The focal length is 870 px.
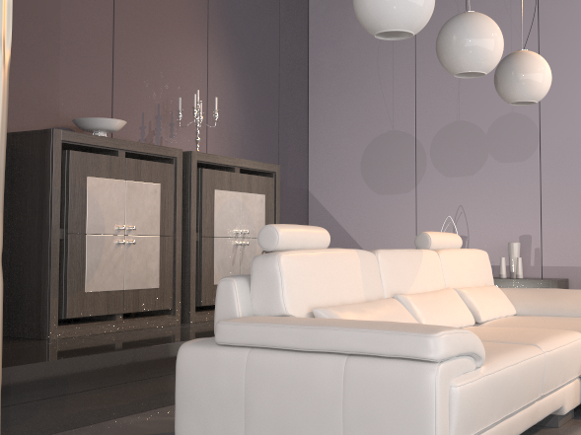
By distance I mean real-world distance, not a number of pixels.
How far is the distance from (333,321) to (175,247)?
2737mm

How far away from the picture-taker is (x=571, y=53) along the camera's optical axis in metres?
6.44

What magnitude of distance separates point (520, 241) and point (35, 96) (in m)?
3.70

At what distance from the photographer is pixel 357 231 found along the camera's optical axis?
23.9 feet

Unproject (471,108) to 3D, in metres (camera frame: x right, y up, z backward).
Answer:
(1.42, 0.86, -6.82)

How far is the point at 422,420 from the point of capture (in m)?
2.47

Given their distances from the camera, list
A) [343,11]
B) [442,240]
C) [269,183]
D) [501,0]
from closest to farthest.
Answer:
[442,240] → [269,183] → [501,0] → [343,11]

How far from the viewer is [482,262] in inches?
193

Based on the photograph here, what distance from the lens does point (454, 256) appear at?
179 inches

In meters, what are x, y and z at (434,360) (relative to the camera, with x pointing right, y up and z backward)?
(0.41, -0.40, -2.47)

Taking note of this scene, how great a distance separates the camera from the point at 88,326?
4.67 m

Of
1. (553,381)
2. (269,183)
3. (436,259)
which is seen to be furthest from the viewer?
(269,183)

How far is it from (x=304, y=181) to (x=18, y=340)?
3563 mm

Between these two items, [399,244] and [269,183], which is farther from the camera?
[399,244]

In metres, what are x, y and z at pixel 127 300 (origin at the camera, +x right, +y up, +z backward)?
(-0.91, -0.46, -4.92)

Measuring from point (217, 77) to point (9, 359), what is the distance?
326cm

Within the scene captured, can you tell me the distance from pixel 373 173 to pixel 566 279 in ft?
5.91

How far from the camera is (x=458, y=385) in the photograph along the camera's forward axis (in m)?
2.55

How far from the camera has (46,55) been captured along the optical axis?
4.96m

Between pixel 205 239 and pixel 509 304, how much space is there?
194cm

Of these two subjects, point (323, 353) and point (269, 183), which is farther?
point (269, 183)

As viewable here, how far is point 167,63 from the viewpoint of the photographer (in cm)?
590

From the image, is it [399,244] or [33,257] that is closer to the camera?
[33,257]
